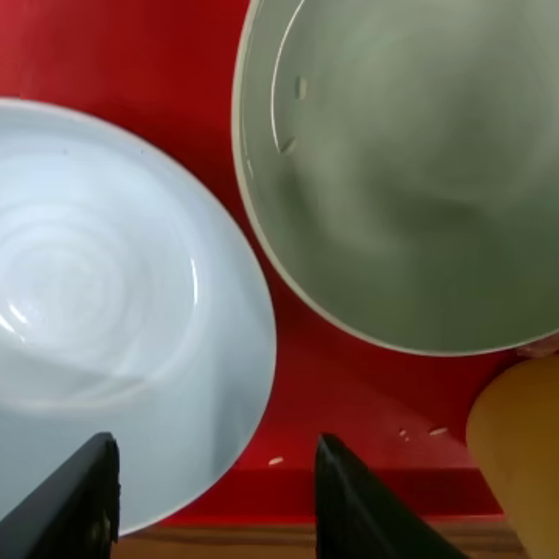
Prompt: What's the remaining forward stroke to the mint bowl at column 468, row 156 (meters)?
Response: Roughly 0.085 m.

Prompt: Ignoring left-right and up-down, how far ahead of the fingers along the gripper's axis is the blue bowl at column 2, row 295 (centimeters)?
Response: Around 6.9 cm forward.

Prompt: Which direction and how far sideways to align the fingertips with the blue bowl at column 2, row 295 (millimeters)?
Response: Estimate: 68 mm to the left.

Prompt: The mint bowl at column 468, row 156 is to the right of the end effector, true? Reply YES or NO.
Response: YES

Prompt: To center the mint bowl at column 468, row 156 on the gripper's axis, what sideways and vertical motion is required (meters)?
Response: You'd move 0.077 m to the right and 0.039 m up.

